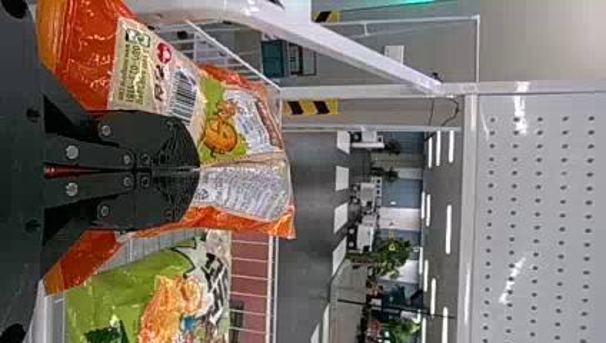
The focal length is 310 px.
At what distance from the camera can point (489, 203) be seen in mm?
375

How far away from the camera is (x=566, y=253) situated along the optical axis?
35.5 cm

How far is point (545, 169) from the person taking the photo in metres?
0.36

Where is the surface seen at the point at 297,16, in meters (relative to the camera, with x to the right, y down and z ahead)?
(-0.004, -0.116, 0.232)

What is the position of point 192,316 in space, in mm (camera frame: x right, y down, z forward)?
(-123, 162, 340)

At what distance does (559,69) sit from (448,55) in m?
0.59

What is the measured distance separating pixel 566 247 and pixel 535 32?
1.96 meters

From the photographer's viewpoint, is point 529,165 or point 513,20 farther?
point 513,20

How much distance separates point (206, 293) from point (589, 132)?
480 mm

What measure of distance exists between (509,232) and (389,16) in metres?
2.06

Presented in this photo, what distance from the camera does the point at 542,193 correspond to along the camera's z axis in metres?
0.36

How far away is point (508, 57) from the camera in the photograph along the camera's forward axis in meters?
1.80

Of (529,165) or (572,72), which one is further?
(572,72)

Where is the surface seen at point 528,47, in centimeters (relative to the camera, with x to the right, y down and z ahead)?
(130.1, -70.9, 177.2)

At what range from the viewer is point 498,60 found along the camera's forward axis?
181.5 cm

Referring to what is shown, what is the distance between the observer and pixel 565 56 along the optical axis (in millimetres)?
1718

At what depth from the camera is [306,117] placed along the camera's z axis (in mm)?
2303

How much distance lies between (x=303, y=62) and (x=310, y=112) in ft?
1.39

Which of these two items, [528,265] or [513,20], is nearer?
[528,265]

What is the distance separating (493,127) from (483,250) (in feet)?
0.49

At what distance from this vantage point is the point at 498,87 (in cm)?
37.3
